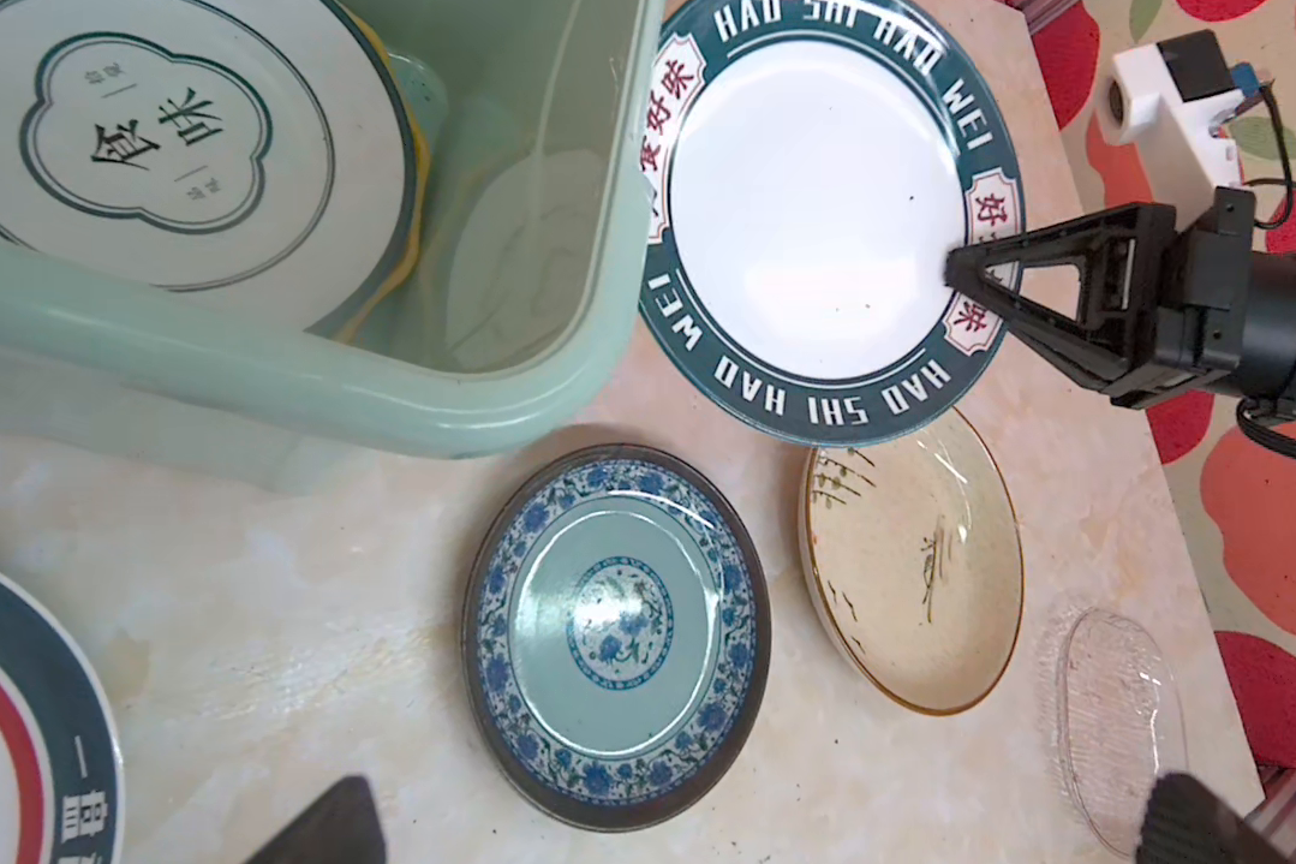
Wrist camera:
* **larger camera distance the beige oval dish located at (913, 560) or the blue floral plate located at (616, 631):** The beige oval dish
